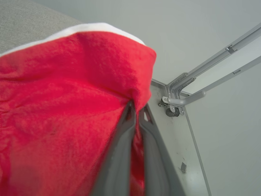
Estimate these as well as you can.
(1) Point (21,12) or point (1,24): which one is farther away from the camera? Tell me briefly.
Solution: Point (21,12).
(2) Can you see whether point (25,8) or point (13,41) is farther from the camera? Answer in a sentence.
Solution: I think point (25,8).
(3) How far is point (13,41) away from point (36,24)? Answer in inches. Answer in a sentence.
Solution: The distance is about 2.5 inches.
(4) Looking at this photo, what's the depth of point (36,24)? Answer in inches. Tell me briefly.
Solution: 9.4 inches from the camera.
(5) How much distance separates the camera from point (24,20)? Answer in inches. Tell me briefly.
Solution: Approximately 9.0 inches.
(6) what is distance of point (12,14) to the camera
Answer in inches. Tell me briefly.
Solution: 8.7 inches.
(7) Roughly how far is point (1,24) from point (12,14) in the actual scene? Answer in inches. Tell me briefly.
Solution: 1.4 inches or so.
